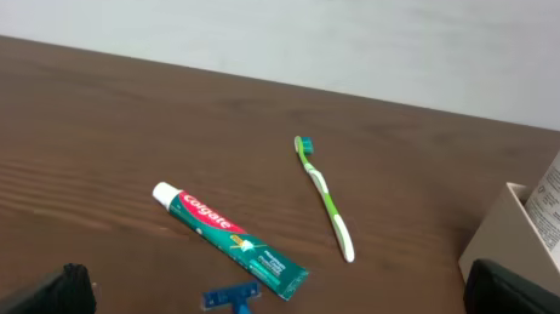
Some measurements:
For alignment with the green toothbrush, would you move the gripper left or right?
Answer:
right
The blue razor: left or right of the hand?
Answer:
left
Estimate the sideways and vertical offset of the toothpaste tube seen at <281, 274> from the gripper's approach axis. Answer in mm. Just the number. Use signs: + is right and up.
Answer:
[9, -144]
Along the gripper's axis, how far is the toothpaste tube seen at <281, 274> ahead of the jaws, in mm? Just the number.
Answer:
148
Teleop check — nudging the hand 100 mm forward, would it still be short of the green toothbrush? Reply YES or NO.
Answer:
YES.
